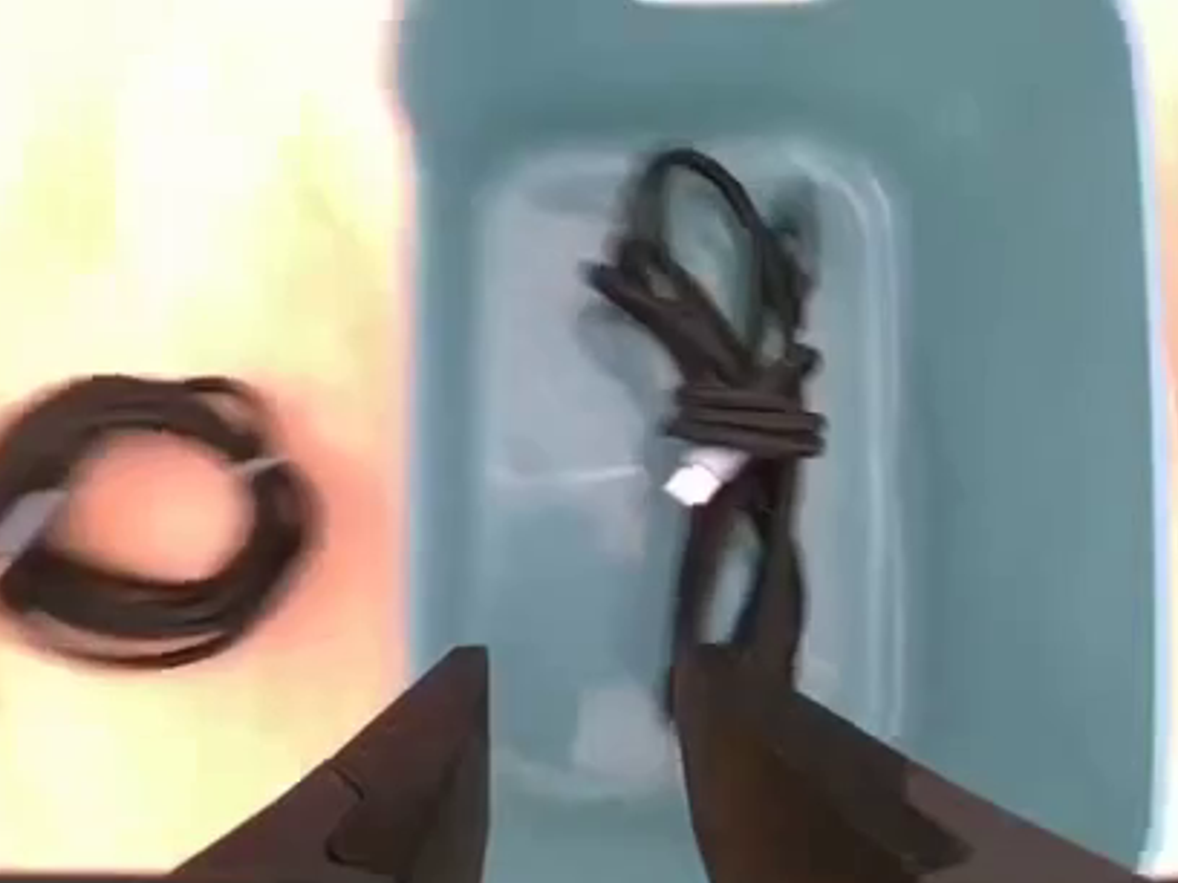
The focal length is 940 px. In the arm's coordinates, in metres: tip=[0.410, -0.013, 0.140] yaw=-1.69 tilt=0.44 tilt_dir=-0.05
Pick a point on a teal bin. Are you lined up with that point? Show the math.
Teal bin: pixel (919, 116)
Spot straight below the gripper: (548, 636)
Error right in the image ≈ 0.089 m
Error up in the image ≈ 0.124 m
Image right, in the arm's axes = (cos(yaw), sin(yaw)) = (cos(-1.69), sin(-1.69)) = (-0.119, -0.993)
Image up, in the arm's axes = (-sin(yaw), cos(yaw)) = (0.993, -0.119)
Move = error right × image right + error up × image up = 0.089 × (-0.119, -0.993) + 0.124 × (0.993, -0.119) = (0.113, -0.103) m
New position = tip + move = (0.410, -0.013) + (0.113, -0.103) = (0.523, -0.116) m
Length of the move = √(0.113² + (-0.103)²) = 0.153 m
Lined up (within 0.02 m)? 0.153 ≥ 0.02, so no
